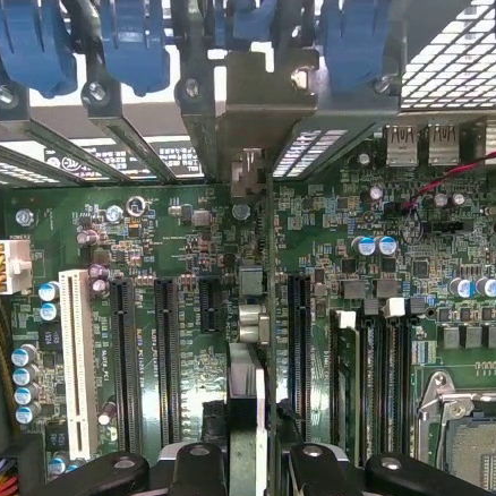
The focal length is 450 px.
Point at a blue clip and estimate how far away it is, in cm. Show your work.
Location: (36, 45)
Opposite edges: (0, 54), (68, 37)
Apparent size = sqrt((68 - 0)**2 + (54 - 37)**2) = 70 px
True size ~ 1.3 cm
Distance = focal length * true size / apparent size = 450 * 1.3 / 70 = 8.4 cm
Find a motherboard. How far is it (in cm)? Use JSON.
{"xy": [161, 228], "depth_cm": 20.7}
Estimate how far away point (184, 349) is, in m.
0.211
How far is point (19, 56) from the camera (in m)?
0.082
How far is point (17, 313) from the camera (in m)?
0.209
